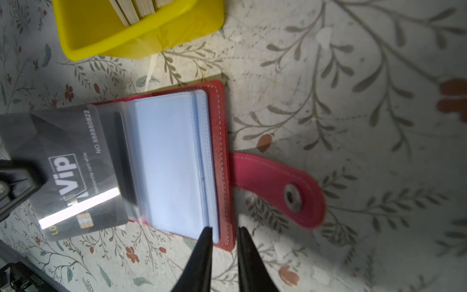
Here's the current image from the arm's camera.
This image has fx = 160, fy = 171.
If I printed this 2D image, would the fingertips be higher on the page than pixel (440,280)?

Yes

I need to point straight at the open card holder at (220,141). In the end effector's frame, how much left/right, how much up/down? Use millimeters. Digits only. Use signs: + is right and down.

-5, -46

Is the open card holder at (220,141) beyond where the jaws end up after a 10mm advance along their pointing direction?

Yes

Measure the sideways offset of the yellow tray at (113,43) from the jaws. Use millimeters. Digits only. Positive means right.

-54

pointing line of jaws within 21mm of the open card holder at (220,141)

No

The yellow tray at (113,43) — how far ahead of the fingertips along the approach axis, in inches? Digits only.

1

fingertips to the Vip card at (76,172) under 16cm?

Yes

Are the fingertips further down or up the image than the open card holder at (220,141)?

Down

